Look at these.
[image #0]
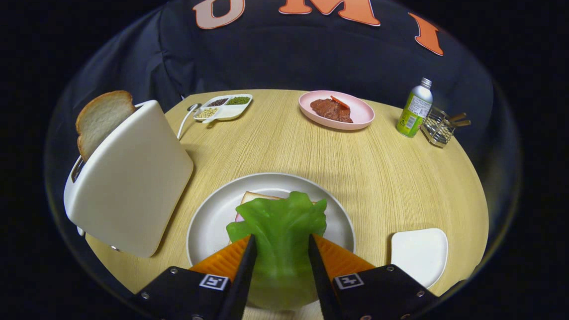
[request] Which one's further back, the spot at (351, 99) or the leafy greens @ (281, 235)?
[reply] The spot at (351, 99), by depth.
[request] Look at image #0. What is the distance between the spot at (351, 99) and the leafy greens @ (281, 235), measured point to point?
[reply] Somewhere around 0.489 m.
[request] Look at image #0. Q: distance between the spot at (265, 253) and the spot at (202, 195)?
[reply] Around 0.159 m.
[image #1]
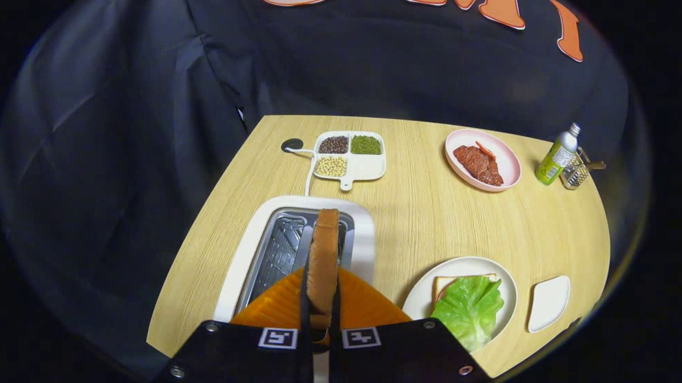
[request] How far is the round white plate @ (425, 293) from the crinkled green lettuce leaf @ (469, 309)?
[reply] I'd say 0.081 m.
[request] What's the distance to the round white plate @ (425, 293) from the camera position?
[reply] The camera is 0.288 m from the round white plate @ (425, 293).
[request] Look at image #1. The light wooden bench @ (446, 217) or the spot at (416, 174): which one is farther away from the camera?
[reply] I'd go with the spot at (416, 174).
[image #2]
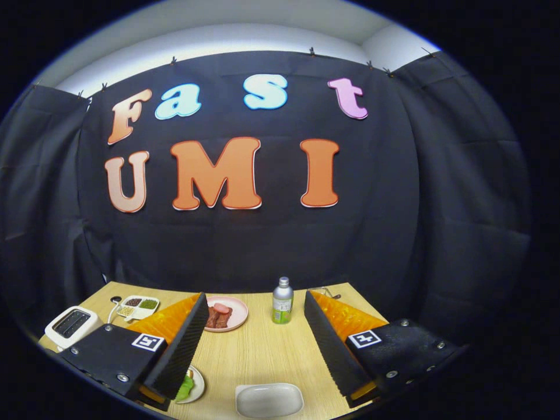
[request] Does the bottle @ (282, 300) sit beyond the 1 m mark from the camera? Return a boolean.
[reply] false
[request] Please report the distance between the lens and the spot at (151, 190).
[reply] Maybe 0.696 m.
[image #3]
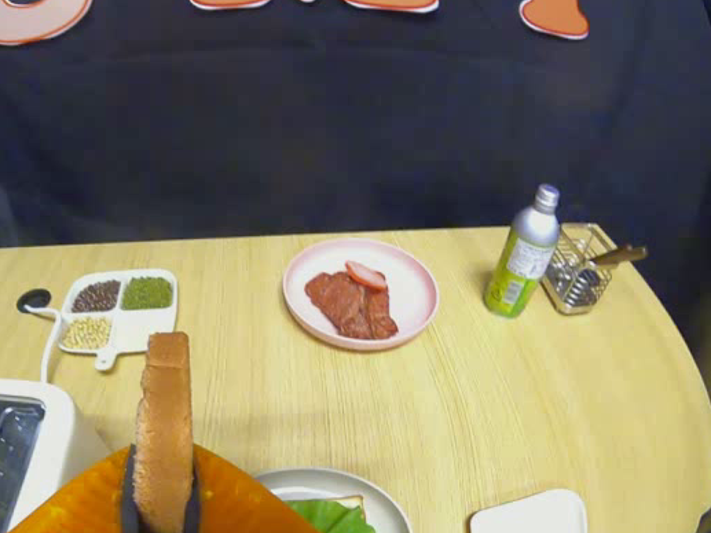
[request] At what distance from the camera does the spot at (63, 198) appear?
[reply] Its depth is about 0.734 m.
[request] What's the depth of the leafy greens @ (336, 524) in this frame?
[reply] Depth: 0.318 m.
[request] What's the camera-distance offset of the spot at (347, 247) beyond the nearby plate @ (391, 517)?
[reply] 0.326 m, approximately.
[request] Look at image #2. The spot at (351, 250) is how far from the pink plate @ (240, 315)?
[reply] Looks like 0.548 m.
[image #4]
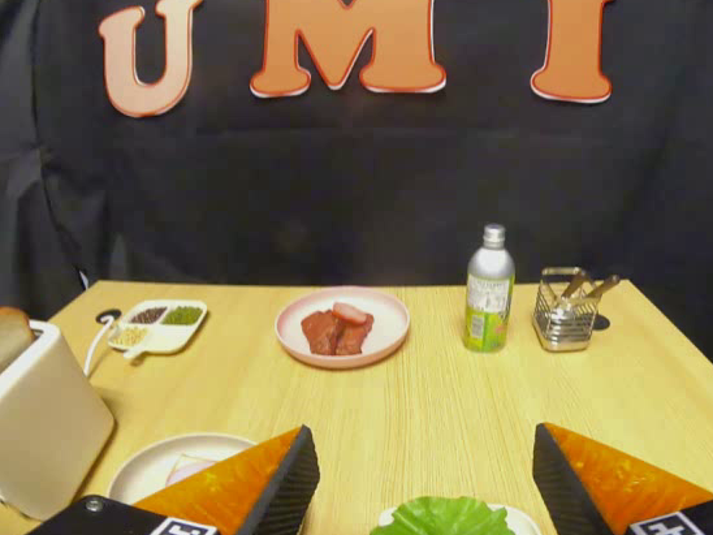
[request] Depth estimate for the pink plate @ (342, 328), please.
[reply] 0.618 m, roughly.
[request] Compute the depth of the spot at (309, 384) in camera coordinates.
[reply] Somewhere near 0.535 m.
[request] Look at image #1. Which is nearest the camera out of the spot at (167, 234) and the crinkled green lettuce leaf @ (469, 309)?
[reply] The crinkled green lettuce leaf @ (469, 309) is nearer the lens.
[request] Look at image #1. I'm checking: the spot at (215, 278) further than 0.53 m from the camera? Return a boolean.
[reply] false
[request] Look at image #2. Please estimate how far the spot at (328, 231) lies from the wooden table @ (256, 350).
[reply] My estimate is 0.569 m.
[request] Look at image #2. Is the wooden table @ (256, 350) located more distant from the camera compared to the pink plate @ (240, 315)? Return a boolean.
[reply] false
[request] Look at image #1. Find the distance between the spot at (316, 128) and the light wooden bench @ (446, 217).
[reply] Straight line: 0.408 m.
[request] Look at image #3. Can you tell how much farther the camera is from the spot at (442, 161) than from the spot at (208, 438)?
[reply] The spot at (442, 161) is farther by 0.367 m.
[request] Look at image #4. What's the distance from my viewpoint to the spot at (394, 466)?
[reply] 0.394 m or so.
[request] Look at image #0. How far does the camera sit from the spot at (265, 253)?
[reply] 0.121 m or so.
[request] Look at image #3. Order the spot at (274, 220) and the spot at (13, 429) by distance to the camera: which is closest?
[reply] Looks like the spot at (13, 429).
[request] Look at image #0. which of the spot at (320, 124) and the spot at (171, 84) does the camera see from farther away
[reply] I'd go with the spot at (171, 84).
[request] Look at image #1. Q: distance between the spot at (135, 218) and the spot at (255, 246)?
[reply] 0.733 m or so.
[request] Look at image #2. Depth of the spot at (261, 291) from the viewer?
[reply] Looks like 0.787 m.
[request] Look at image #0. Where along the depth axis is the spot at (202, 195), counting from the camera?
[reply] It's roughly 0.228 m from the lens.
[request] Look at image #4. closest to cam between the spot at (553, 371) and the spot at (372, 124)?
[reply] The spot at (553, 371) is nearer.
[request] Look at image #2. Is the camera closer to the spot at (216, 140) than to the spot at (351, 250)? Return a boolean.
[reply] true
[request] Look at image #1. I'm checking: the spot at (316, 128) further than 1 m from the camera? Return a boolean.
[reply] false
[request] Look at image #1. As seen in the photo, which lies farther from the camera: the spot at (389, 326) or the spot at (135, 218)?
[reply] The spot at (135, 218) is the more distant one.
